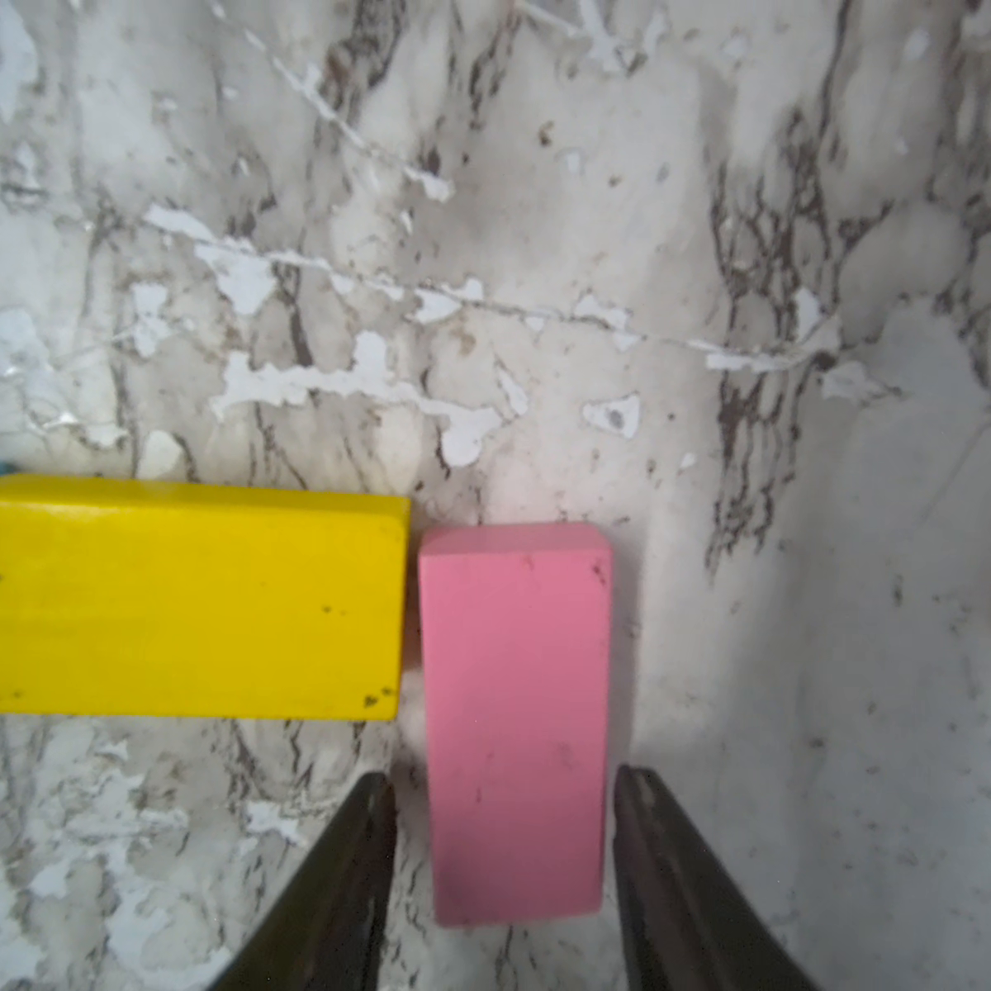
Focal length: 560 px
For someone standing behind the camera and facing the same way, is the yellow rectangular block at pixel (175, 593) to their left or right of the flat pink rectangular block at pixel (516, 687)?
Left.
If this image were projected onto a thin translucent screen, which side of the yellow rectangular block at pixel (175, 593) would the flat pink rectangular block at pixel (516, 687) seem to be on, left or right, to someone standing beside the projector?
Right.
